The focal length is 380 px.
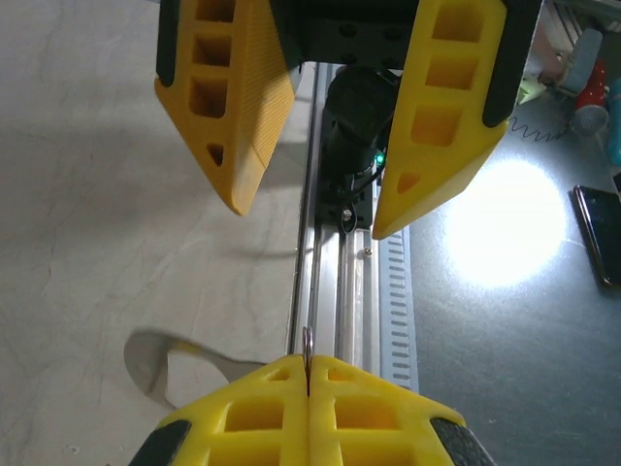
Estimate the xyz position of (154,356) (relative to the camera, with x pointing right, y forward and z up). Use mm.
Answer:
(-137, 346, -112)

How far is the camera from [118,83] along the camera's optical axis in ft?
1.601

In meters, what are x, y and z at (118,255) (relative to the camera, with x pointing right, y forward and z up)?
(-0.188, 0.383, -0.022)

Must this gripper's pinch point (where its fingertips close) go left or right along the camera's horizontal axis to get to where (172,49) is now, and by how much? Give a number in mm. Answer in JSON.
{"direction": "left", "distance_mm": 35}

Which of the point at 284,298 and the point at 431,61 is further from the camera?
the point at 284,298

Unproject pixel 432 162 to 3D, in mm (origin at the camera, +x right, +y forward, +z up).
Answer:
(30, 90, 17)

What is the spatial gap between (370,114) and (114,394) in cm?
35.0

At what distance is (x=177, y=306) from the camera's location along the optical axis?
37.2cm

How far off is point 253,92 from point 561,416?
1.576 feet

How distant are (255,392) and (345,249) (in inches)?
14.86

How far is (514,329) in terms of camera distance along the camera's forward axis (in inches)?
17.51

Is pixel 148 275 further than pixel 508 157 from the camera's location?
No

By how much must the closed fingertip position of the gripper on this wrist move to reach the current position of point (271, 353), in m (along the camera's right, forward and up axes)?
(-0.034, 0.277, -0.081)

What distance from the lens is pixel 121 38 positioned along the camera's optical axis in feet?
1.730

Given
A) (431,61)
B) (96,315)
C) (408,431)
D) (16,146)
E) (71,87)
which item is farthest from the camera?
(71,87)

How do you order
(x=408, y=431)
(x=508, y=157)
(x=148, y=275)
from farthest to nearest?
(x=508, y=157), (x=148, y=275), (x=408, y=431)

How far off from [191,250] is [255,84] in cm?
32.2

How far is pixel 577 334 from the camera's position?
0.461 metres

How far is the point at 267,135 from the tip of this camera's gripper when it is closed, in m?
0.073

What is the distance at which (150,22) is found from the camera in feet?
1.823

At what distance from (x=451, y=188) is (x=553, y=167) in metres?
0.629

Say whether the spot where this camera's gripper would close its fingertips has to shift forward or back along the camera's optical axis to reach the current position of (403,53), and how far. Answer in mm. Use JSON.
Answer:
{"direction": "forward", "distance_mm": 42}

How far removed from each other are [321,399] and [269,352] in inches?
12.34

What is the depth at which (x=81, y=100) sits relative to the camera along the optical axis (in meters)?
0.462

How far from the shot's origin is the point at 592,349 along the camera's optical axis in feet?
1.494

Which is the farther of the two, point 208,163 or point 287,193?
point 287,193

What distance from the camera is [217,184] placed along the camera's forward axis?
3.95 inches
